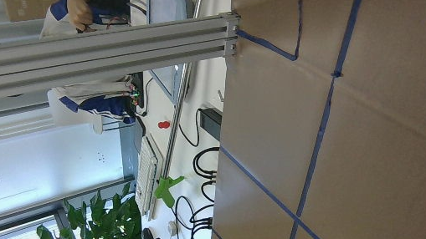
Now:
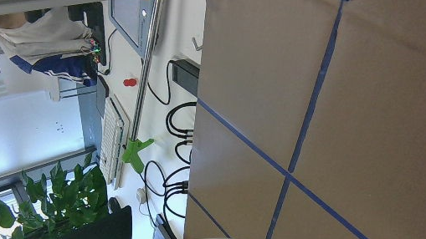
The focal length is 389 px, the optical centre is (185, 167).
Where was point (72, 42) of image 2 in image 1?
[114, 84]
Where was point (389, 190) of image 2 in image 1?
[379, 238]
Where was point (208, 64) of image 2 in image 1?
[228, 118]
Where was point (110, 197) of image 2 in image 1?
[143, 228]
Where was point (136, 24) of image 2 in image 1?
[169, 76]
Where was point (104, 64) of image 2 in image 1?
[142, 107]
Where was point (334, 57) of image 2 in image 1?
[329, 121]
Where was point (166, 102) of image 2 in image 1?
[195, 144]
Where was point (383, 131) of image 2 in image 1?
[371, 186]
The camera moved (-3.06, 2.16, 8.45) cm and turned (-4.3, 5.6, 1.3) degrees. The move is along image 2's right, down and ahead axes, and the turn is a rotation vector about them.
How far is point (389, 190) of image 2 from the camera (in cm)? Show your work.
Same point in image 1: (379, 238)
Lens distortion: small
Without the rotation = (379, 238) rotated by (4.3, -5.6, -1.3) degrees = (333, 202)
Shift in x = 333 - 389 = -56 px
Pixels from centre = 333 - 185 = 148 px
Depth = (focal length * move right - pixels from centre * move ahead) / shift = (389 * (-3.06) - 148 * 8.45) / (-56) = (-1190.34 - 1250.6) / (-56) = -2440.94 / (-56) = 43.6 cm
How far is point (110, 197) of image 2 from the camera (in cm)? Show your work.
Same point in image 1: (143, 228)
Lens distortion: small
Without the rotation = (143, 228) rotated by (4.3, -5.6, -1.3) degrees = (106, 200)
Shift in x = 106 - 110 = -4 px, too small to triangulate
Depth by eye ≈ 172.0 cm
